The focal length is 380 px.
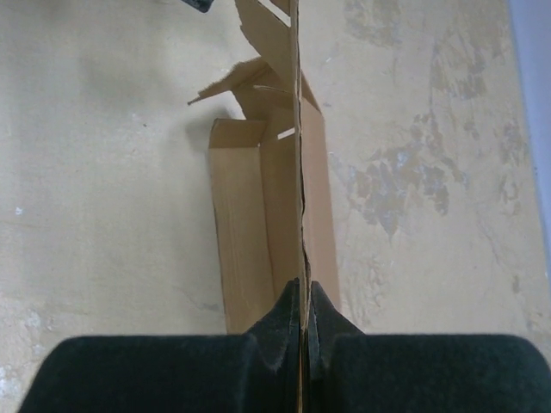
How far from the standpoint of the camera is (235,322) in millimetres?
336

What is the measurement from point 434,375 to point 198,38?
0.38m

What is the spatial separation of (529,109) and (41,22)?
0.61 m

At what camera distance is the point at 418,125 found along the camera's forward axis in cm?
44.3

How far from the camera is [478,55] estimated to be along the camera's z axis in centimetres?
50.0

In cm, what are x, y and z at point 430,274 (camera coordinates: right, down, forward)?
(18.0, 7.9, 41.8)

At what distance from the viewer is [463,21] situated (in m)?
0.50

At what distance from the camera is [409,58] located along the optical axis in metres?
0.45

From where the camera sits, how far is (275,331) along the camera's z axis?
3.51 inches

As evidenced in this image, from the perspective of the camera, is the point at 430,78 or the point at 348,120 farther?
the point at 430,78

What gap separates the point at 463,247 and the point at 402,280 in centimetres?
10.4

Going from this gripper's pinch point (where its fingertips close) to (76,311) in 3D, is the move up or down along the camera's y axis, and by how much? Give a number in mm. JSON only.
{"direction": "down", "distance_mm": 53}

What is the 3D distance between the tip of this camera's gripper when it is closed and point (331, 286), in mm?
213

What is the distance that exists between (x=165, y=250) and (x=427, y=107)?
13.73 inches

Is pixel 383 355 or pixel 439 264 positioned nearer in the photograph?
pixel 383 355

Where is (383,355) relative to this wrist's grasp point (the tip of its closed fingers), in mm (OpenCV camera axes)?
(-2, -15, -114)

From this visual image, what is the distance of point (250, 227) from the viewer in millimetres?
353

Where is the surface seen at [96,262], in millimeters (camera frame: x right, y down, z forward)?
(-140, 45, 307)

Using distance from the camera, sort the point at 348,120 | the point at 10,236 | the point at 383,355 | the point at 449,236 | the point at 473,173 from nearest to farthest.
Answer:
the point at 383,355, the point at 10,236, the point at 348,120, the point at 449,236, the point at 473,173

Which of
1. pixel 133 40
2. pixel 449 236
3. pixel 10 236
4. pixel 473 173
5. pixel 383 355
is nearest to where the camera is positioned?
pixel 383 355

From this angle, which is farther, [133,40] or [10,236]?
[133,40]

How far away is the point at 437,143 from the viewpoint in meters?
0.45

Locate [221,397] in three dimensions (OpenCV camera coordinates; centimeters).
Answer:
(-0.4, 1.6, 3.2)

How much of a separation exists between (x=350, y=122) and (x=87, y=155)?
0.845 ft

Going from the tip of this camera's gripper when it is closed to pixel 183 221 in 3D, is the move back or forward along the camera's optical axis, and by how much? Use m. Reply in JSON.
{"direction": "forward", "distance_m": 0.187}

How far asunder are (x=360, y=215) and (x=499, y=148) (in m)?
0.26

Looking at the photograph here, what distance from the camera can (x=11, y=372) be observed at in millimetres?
279
